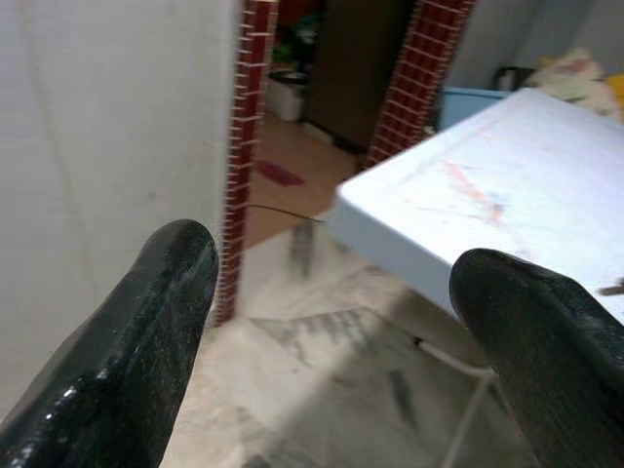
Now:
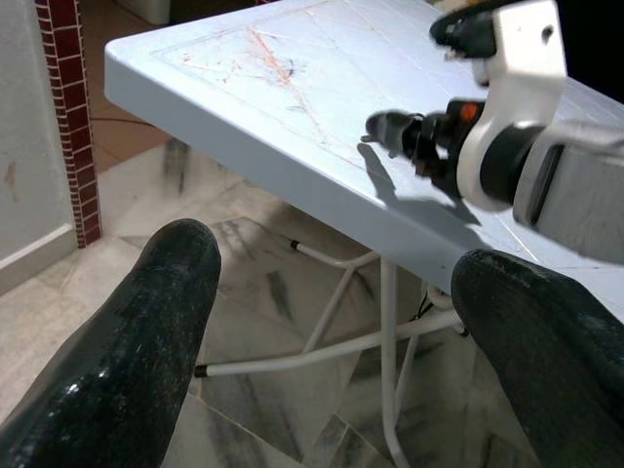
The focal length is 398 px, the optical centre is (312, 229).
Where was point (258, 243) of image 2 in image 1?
[380, 336]
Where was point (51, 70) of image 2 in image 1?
[230, 176]
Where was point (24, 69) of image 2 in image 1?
[209, 175]
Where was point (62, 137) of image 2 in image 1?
[225, 230]
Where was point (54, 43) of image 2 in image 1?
[238, 155]
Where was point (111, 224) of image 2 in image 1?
[243, 305]
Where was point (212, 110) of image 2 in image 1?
[447, 259]
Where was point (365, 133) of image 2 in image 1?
[601, 282]
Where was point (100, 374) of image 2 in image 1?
on the gripper
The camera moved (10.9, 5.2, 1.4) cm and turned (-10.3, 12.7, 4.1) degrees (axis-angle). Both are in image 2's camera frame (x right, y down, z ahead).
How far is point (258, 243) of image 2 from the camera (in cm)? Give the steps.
In image 1: (380, 336)
Lens distortion: small
Corrected for the turn = (380, 336) rotated by (10.3, -12.7, -4.1) degrees = (295, 259)
Disparity in x = 295 − 258 = 37 px
Pixels from centre = 295 − 312 = -17 px
Depth = (focal length × move right − pixels from centre × move ahead) ÷ disparity = (398 × 10.9 − (-17) × 1.4) ÷ 37 = (4338.2 − (-23.8)) ÷ 37 = 4362 ÷ 37 = 117.9 cm
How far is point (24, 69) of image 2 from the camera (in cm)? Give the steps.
In image 1: (209, 175)
Lens distortion: small
Corrected for the turn = (209, 175) rotated by (10.3, -12.7, -4.1) degrees = (93, 103)
Disparity in x = 93 − 24 = 69 px
Pixels from centre = 93 − 312 = -219 px
Depth = (focal length × move right − pixels from centre × move ahead) ÷ disparity = (398 × 10.9 − (-219) × 1.4) ÷ 69 = (4338.2 − (-306.6)) ÷ 69 = 4644.8 ÷ 69 = 67.3 cm
